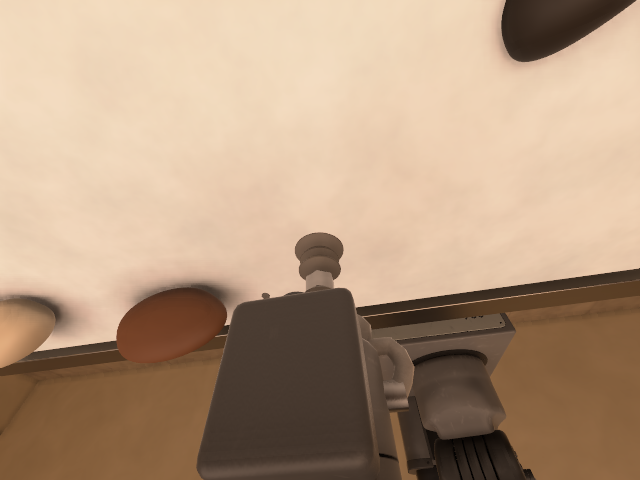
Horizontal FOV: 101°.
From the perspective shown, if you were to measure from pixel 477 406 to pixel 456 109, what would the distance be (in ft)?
1.52

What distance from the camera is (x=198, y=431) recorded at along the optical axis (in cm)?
206.9

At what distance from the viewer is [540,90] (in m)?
0.17

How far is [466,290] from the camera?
31.4 centimetres

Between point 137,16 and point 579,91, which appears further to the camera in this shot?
point 579,91

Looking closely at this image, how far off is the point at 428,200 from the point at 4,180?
1.095 feet

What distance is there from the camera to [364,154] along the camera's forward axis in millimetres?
195

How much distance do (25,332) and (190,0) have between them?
354 millimetres

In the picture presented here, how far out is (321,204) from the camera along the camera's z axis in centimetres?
22.5

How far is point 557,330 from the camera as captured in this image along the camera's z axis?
2049mm

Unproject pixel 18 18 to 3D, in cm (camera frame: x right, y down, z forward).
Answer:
(-15.8, -11.6, 13.9)

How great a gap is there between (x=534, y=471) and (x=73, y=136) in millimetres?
2424

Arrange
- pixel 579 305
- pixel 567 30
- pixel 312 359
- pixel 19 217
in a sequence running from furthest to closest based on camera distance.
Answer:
pixel 579 305, pixel 19 217, pixel 567 30, pixel 312 359

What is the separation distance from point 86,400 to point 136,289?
3248 millimetres

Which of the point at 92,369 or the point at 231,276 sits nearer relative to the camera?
the point at 231,276

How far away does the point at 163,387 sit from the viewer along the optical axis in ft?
7.84

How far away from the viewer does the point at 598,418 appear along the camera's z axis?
1.65 meters

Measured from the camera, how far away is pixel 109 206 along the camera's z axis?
0.22 meters

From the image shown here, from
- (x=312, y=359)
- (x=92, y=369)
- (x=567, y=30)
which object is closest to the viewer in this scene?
(x=312, y=359)

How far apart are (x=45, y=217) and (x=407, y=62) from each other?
1.009 feet

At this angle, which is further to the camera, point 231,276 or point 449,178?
point 231,276

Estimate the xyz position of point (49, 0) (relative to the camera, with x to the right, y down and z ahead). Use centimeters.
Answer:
(-13.8, -12.2, 13.5)

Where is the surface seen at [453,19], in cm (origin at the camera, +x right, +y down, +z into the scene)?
(7.2, -12.0, 14.4)
